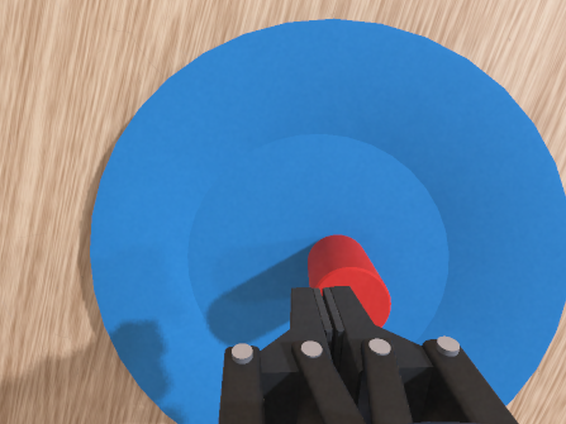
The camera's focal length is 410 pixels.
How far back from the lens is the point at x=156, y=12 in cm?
19.7 centimetres.
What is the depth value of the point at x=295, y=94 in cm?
19.2 centimetres.
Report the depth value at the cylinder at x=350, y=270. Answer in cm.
15.5 centimetres.
